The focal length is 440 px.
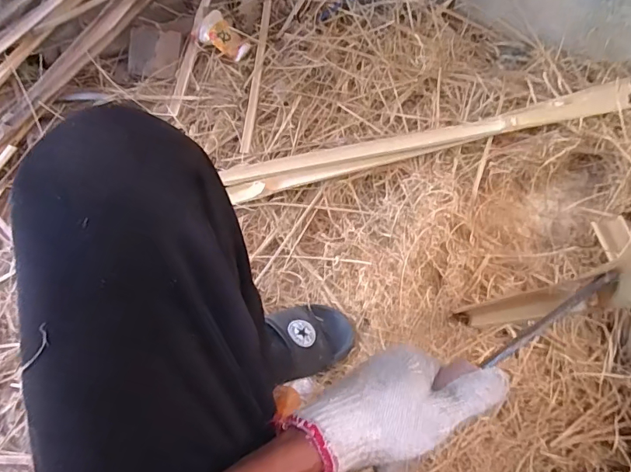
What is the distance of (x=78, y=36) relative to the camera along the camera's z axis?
82.3 centimetres

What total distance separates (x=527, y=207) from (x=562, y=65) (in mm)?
253

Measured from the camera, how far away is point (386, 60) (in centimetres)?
78.8

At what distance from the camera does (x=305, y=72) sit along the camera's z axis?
2.687 ft

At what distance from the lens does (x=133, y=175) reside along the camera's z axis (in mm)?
201

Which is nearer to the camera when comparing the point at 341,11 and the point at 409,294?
the point at 409,294

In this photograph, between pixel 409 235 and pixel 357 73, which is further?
pixel 357 73

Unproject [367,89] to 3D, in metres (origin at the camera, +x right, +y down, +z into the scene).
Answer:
(0.095, -0.271, 0.791)

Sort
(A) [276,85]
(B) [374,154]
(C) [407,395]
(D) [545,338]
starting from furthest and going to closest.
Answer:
(A) [276,85]
(B) [374,154]
(D) [545,338]
(C) [407,395]

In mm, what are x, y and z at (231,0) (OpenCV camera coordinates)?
(-173, -488, 870)

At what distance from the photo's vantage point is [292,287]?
744mm

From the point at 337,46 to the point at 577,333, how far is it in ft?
2.070

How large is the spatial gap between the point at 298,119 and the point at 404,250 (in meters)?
0.307

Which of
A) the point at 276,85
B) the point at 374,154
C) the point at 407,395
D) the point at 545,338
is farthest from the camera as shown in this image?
the point at 276,85

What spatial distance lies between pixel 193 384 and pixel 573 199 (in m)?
0.712

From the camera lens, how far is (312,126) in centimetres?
78.4

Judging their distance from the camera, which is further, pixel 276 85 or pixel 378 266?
pixel 276 85

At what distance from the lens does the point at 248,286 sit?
0.430 meters

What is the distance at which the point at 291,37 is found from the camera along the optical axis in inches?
32.79

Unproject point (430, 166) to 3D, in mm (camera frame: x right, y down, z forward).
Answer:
(193, -119, 735)

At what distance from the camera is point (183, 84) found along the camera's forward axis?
820 millimetres

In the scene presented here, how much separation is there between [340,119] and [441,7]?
27.3 centimetres

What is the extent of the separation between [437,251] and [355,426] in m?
0.423
